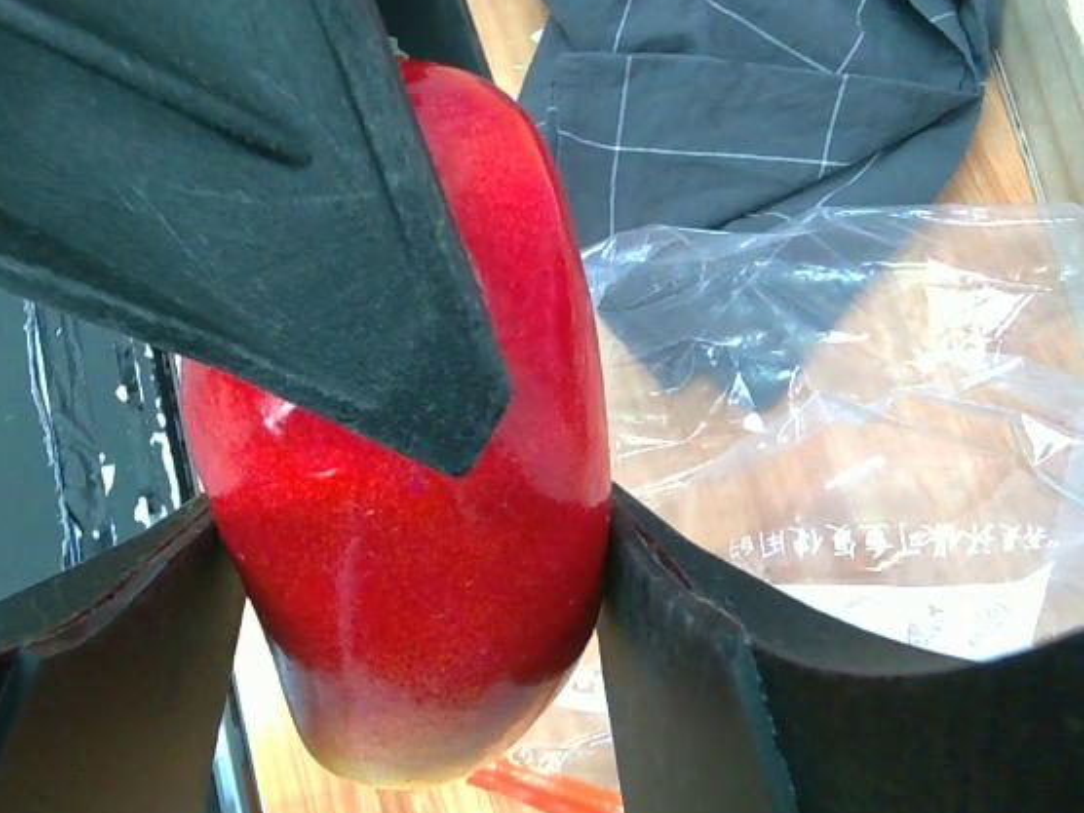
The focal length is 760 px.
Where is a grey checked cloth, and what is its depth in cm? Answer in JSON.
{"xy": [722, 82], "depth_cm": 31.9}
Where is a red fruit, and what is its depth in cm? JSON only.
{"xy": [427, 601], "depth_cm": 10.4}
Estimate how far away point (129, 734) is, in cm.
8.9
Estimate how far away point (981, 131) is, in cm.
32.5
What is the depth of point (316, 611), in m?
0.105
